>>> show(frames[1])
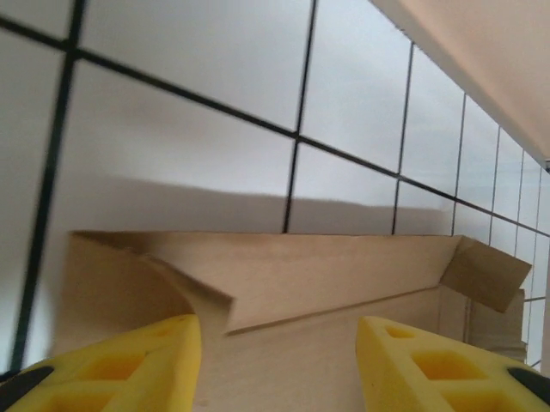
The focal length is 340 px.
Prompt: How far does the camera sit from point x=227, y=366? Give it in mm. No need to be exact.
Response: 146 mm

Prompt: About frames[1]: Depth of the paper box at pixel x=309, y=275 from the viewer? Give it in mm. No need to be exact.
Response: 174 mm

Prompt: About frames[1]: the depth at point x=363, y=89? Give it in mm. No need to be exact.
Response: 205 mm

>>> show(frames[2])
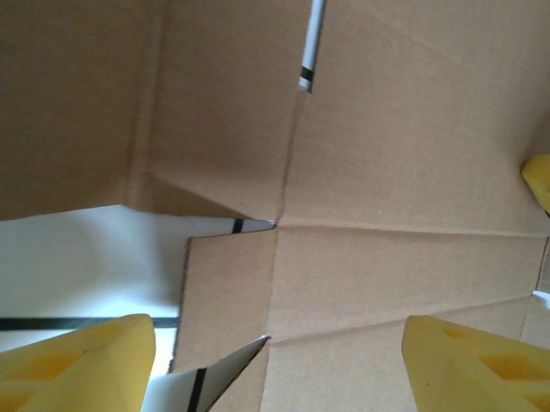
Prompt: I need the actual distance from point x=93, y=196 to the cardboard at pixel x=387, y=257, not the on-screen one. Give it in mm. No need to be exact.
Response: 140 mm

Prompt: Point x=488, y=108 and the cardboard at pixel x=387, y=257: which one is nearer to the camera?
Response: the cardboard at pixel x=387, y=257

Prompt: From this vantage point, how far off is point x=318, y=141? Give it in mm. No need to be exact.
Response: 140 mm

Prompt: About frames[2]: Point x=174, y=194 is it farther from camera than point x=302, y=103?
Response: no

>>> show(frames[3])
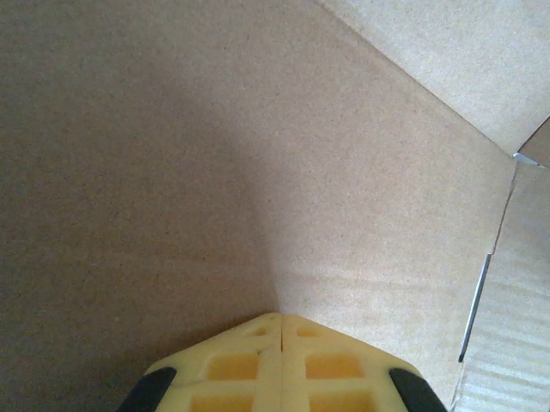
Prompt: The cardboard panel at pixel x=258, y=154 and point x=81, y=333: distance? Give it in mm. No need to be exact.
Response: 55 mm

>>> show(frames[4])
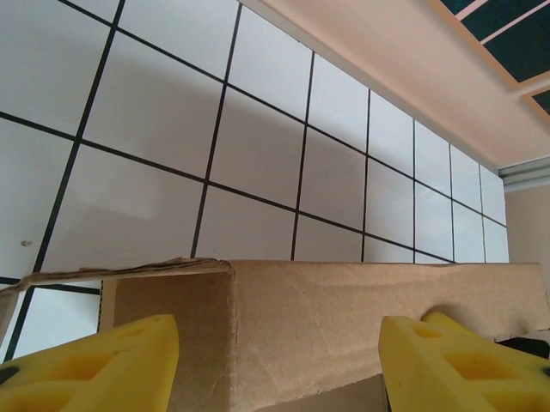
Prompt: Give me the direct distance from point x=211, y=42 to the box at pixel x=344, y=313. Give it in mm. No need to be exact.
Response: 282 mm

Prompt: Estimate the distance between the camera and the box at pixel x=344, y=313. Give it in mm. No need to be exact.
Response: 136 mm

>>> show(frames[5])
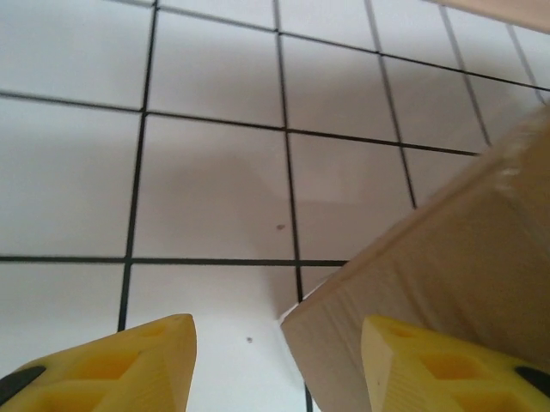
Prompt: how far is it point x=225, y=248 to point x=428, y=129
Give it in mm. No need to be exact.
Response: 211 mm

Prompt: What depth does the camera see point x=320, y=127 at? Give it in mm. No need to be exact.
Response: 263 mm

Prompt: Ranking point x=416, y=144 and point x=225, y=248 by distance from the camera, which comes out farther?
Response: point x=416, y=144

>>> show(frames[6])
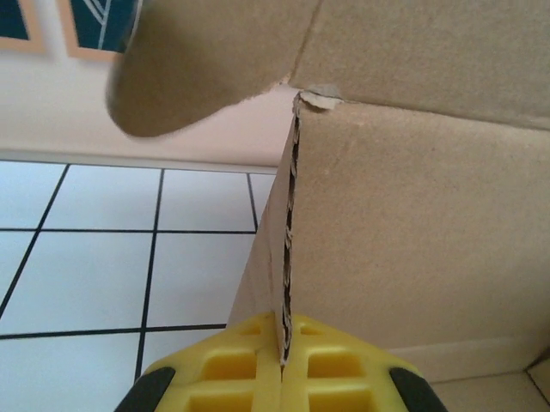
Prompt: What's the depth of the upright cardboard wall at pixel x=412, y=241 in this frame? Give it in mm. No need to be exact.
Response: 134 mm

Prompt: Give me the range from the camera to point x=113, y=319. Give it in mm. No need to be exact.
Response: 255 mm

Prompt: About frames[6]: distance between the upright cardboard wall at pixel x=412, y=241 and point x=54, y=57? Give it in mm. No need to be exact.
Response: 376 mm

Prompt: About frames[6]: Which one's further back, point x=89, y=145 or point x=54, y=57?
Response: point x=89, y=145

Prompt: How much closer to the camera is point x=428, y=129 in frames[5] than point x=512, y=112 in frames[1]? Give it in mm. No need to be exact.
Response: 95 mm

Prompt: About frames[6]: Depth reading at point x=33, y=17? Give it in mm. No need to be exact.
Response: 311 mm

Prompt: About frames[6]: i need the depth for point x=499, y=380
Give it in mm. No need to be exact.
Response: 278 mm

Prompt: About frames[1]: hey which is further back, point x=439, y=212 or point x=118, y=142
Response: point x=439, y=212

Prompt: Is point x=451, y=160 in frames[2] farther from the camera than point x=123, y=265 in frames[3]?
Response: yes

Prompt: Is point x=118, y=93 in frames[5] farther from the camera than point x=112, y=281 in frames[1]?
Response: yes

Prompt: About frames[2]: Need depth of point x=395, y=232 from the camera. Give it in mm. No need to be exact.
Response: 177 mm

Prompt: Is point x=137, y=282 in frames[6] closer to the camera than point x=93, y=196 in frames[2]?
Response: no

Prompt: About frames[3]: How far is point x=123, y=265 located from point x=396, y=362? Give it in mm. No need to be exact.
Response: 59 mm

